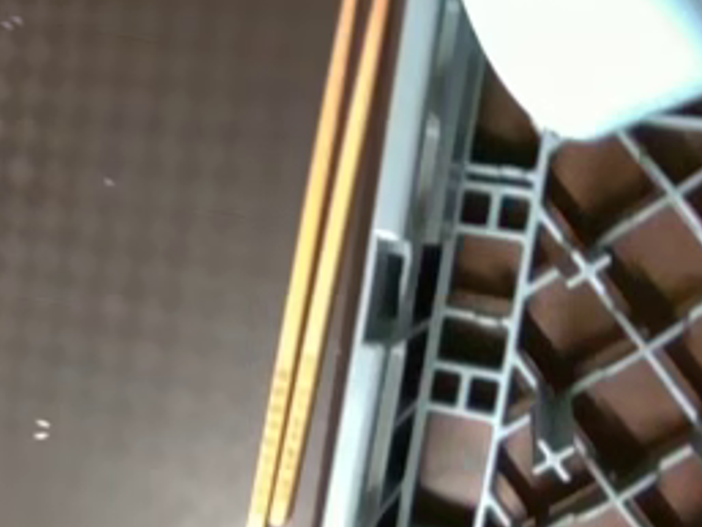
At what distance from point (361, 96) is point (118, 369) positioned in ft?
0.51

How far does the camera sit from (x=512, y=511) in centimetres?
34.5

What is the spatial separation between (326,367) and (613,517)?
0.388 feet

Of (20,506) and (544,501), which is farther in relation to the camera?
(20,506)

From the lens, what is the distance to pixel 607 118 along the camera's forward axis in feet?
0.83

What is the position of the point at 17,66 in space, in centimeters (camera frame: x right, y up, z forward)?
(-14.8, 8.8, 37.8)

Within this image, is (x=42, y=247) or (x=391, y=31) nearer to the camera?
(x=391, y=31)

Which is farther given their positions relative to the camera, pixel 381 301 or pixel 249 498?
pixel 249 498

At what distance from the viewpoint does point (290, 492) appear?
0.36m

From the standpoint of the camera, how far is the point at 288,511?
361mm

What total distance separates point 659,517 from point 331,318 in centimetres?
13.9

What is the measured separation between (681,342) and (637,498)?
59 mm

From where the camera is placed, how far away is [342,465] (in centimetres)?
25.8

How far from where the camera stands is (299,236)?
0.36 meters

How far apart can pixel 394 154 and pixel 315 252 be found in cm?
11.0

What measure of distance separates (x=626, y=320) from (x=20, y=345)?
25.2cm

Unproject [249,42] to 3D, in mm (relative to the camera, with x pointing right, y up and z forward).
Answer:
(-42, 90, 357)

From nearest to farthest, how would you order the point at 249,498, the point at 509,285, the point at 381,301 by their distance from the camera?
the point at 381,301 → the point at 509,285 → the point at 249,498

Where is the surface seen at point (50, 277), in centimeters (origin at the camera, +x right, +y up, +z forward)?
(-13.3, -0.6, 38.0)

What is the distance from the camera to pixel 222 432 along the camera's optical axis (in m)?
0.37

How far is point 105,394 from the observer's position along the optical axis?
377 millimetres

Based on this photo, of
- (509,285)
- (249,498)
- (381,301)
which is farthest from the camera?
(249,498)

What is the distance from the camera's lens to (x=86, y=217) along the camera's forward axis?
14.76 inches
